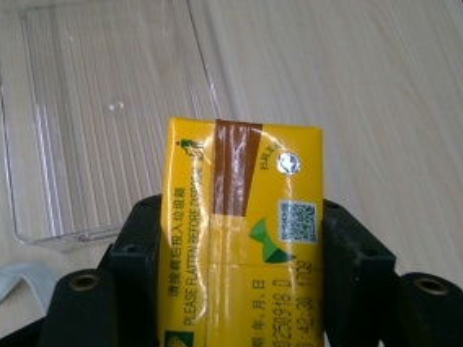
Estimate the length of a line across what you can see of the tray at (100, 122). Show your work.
True span ~ 19.4 cm
Edges: (6, 130), (212, 112)
Apparent span = sqrt((212 - 6)**2 + (130 - 112)**2) = 207 px
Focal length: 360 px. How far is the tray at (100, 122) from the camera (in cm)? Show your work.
Depth = focal length * true span / apparent span = 360 * 19.4 / 207 = 33.7 cm
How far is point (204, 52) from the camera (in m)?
0.36
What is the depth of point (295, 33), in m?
0.38
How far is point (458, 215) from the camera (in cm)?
34.8
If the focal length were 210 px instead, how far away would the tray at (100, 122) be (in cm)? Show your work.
Depth = focal length * true span / apparent span = 210 * 19.4 / 207 = 19.7 cm
